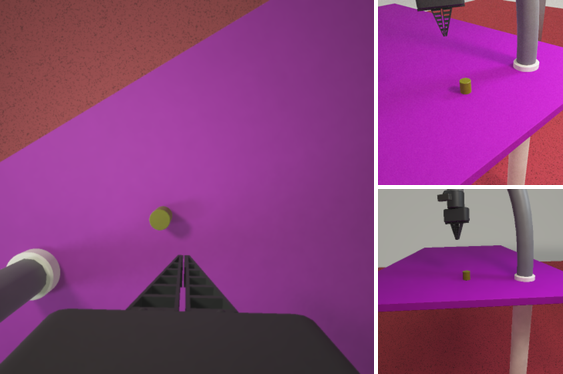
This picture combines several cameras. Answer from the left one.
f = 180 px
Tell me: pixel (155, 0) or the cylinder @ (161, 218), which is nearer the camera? The cylinder @ (161, 218), by the look of it.
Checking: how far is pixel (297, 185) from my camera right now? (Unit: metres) Looks like 0.330 m.
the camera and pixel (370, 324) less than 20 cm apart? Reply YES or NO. NO
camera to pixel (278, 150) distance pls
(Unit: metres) Pixel (278, 150) sits about 0.327 m away.
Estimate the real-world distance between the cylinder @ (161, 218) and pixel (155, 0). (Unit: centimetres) The distance is about 149.5 cm.
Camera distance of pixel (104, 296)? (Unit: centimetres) 34.1 cm, roughly.
